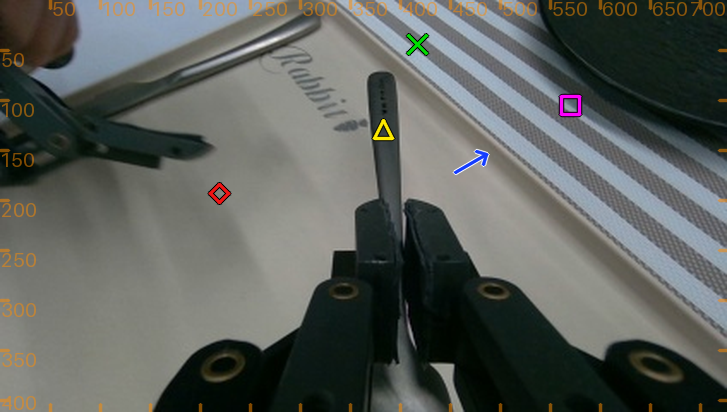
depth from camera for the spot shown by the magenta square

It's about 21.4 cm away.

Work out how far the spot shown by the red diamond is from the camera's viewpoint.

Somewhere near 20.3 cm.

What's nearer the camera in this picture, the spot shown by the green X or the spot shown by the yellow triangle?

The spot shown by the yellow triangle is closer.

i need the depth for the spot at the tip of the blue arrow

Depth: 19.6 cm.

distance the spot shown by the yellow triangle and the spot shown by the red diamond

11.7 cm or so.

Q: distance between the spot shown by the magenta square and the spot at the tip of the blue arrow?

Close to 6.6 cm.

